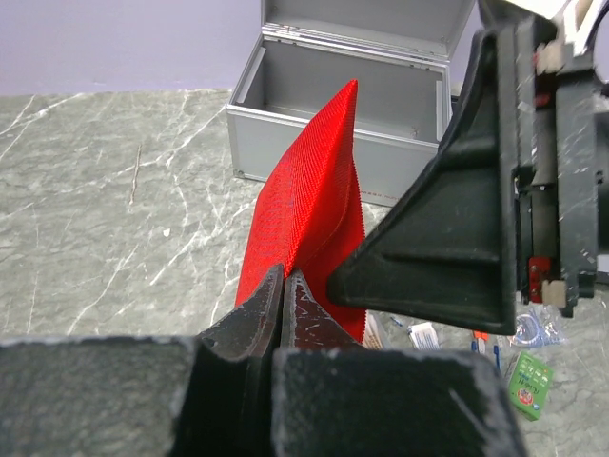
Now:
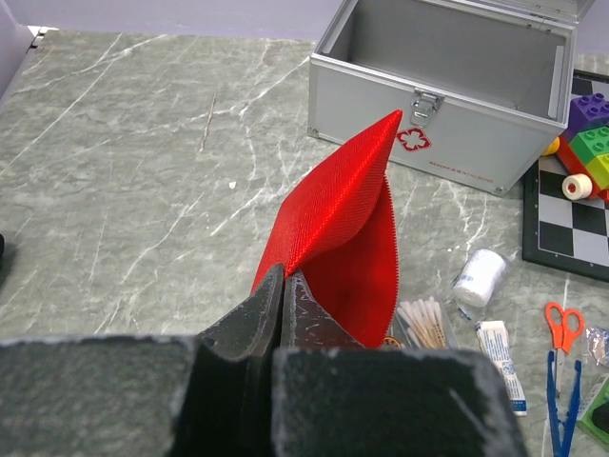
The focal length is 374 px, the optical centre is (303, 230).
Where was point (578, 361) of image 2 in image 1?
[495, 346]
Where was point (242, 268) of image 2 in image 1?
[185, 312]
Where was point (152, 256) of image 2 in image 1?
[91, 314]
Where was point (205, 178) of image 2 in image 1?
[138, 230]
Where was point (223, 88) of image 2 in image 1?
[146, 140]
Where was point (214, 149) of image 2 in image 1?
[144, 200]
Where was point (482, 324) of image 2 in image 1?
[413, 327]
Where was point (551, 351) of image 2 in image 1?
[473, 341]
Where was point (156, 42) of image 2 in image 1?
[73, 101]
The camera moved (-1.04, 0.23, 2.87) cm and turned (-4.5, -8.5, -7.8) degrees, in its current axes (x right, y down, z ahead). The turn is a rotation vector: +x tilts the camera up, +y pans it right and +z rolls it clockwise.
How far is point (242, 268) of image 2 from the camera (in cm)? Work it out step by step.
In image 1: (185, 312)
Lens distortion: small
With the camera's turn undone = (185, 312) rotated by (4.5, 8.5, 7.8) degrees = (237, 267)
Disparity in x = 237 - 242 = -5 px, too small to triangulate
Depth by eye: about 39.3 cm
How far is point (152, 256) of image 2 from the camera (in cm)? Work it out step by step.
In image 1: (91, 314)
Lens distortion: small
With the camera's turn undone = (91, 314) rotated by (4.5, 8.5, 7.8) degrees = (154, 256)
Disparity in x = 154 - 152 = 2 px, too small to triangulate
Depth by eye: about 39.7 cm
